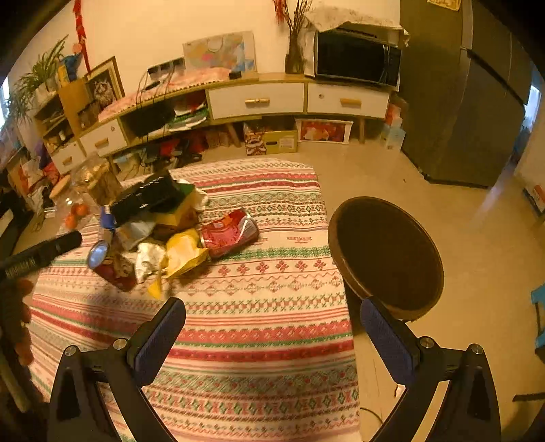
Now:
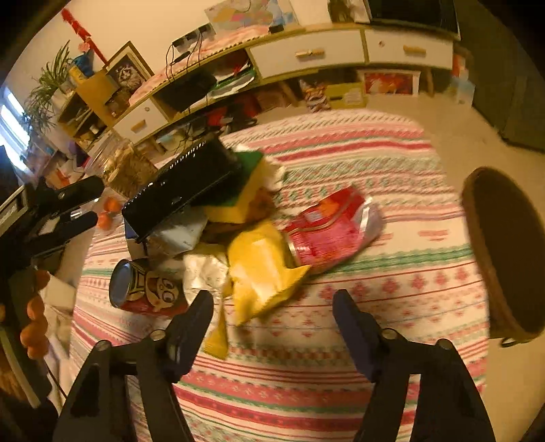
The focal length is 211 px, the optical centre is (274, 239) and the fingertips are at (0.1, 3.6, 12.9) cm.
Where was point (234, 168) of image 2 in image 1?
[176, 192]
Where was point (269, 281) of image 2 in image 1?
[188, 255]
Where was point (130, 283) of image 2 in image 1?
[106, 252]
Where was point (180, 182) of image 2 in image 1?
[145, 196]
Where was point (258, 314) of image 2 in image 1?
[180, 276]
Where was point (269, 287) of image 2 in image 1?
[187, 258]
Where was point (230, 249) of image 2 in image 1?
[167, 243]
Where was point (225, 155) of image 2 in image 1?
[172, 185]
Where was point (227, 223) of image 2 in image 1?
[168, 226]
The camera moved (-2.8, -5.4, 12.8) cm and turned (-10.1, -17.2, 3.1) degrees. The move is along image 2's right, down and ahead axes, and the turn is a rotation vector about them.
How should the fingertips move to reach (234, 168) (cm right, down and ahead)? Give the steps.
Same point in image 1: (176, 192)
Lens distortion: small
Without the rotation = (176, 192) rotated by (10.1, 17.2, -3.1) degrees = (239, 161)
Parallax in y = 161 - 168 = -7 px, too small to triangulate
Depth by eye ≈ 14.5 cm
Right of the camera ≈ -2.9 cm
Down from the camera ≈ -5.2 cm
Offset = (right, down, depth) - fingertips = (-2.9, -5.2, 14.5) - (0.1, 3.6, 12.9) = (-3.0, -8.8, 1.6) cm
Is that point where the fingertips would close? no
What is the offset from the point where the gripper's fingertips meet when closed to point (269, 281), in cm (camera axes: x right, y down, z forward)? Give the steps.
Same point in image 1: (188, 255)
Lens distortion: small
Without the rotation = (188, 255) rotated by (10.1, 17.2, -3.1) degrees = (256, 220)
Parallax in y = 220 - 281 = -61 px
Pixels from centre = 220 - 239 = -19 px
Depth = (focal length * move down - pixels from centre * move ahead) / parallax = (211 * (-5.4) - (-19) * 12.8) / (-61) = (-1139.4 - (-243.2)) / (-61) = -896.2 / (-61) = 14.7 cm
Right of the camera = (x - centre x) * depth / focal length = (269 - 274) * 14.7 / 211 = -0.3 cm
Down from the camera = (y - centre y) * depth / focal length = (281 - 239) * 14.7 / 211 = 2.9 cm
Offset = (right, down, depth) - fingertips = (-0.3, 2.9, 14.7) - (0.1, 3.6, 12.9) = (-0.4, -0.7, 1.8) cm
Is that point where the fingertips would close? no
